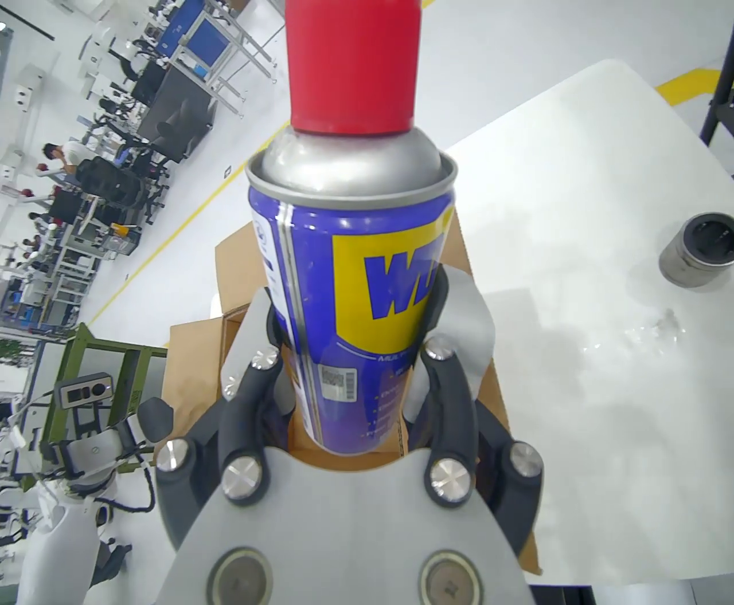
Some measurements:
### The can near (356, 277) closer than the spot at (130, 154)?
Yes.

### Depth estimate for the white table near (601, 373), please.
0.28 meters.

### Estimate the true distance between the can near (356, 277) and the white table near (601, 373).
0.35 meters.

### Pick the farther one: the spot at (377, 325) or the spot at (210, 79).
The spot at (210, 79).

### How far is the spot at (184, 298) from me, looking through this camera?
2.46 meters.

